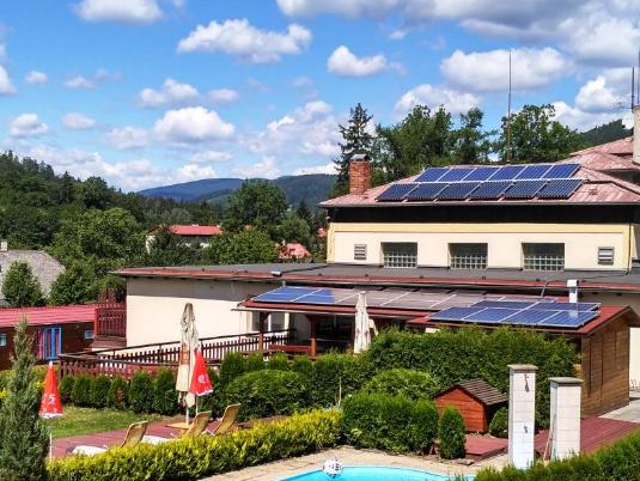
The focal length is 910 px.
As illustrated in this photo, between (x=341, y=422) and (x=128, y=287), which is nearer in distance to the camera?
(x=341, y=422)

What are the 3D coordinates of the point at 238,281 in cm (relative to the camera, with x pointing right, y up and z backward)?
(-316, -162, -3526)

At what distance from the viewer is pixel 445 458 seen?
18989 millimetres

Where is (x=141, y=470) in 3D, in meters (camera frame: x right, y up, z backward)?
(-3.28, -4.25, -16.50)

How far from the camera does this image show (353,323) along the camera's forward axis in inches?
1227

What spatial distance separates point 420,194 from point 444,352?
14.7 m

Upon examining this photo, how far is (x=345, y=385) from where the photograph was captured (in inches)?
911

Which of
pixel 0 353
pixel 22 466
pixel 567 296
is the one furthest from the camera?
pixel 0 353

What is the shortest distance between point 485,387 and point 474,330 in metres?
1.64

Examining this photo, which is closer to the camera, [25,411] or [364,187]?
[25,411]

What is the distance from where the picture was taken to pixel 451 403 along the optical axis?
2123 cm

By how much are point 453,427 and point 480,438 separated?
1940 mm

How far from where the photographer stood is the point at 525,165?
35775 millimetres

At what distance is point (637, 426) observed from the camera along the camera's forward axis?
21.2 metres

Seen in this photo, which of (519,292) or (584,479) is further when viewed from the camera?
(519,292)

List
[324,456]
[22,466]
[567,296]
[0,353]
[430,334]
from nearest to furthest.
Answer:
[22,466], [324,456], [430,334], [567,296], [0,353]

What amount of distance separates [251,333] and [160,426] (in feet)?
37.4

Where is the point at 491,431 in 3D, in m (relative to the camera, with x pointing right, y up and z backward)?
(3.95, -4.41, -20.78)

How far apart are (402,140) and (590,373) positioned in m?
46.4

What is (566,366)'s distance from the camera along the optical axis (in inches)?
831

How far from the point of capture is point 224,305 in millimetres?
35424

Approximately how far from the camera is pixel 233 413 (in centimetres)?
2028

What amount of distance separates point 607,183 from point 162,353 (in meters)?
16.6
